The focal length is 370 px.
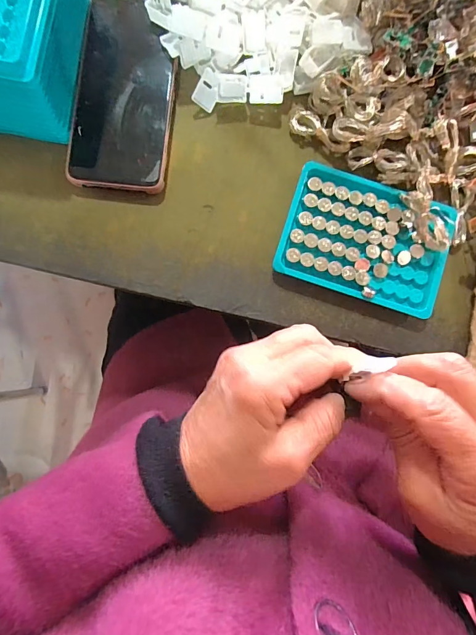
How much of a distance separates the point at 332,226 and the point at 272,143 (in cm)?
9.2

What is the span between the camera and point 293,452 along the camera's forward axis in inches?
7.60

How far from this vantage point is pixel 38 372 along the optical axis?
97.2cm

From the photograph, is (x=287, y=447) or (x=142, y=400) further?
(x=142, y=400)

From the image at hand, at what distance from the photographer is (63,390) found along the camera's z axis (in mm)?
973

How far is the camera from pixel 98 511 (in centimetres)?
20.2

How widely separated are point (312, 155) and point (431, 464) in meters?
0.249

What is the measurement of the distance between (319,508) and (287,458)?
106mm

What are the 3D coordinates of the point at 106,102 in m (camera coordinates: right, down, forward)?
(-0.118, -0.193, 0.331)

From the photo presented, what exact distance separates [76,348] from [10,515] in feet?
2.692

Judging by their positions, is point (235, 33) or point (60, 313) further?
point (60, 313)

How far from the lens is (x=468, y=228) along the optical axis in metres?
0.304

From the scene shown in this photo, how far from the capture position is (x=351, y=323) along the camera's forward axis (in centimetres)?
30.3

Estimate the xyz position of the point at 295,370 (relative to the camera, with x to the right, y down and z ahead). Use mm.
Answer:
(30, 28, 196)

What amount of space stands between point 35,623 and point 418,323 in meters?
0.322

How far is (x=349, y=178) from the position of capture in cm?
29.7

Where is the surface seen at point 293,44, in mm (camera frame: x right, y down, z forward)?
(45, -218, 294)

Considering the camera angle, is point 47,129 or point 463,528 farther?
point 47,129

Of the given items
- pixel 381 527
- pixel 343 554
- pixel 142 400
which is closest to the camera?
pixel 343 554

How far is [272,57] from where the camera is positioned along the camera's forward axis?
0.977 feet

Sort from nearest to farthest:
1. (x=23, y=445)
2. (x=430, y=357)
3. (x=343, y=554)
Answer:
1. (x=430, y=357)
2. (x=343, y=554)
3. (x=23, y=445)

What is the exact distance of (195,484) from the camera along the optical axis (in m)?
0.192

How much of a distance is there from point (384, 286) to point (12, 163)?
12.69 inches
